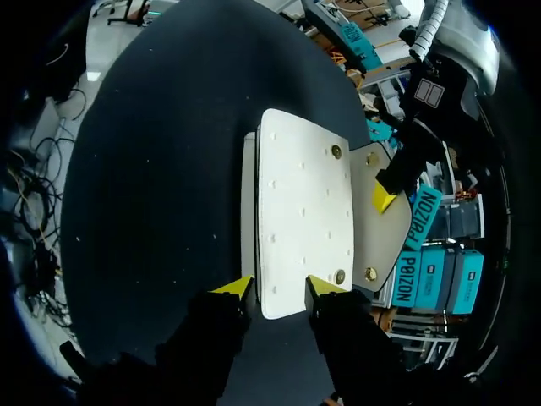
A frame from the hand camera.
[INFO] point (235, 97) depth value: 0.19 metres
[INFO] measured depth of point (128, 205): 0.11 metres
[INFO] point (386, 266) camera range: 0.18 metres
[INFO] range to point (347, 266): 0.20 metres
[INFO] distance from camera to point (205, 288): 0.15 metres
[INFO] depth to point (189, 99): 0.15 metres
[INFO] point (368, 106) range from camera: 2.13 metres
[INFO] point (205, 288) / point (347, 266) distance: 0.16 metres
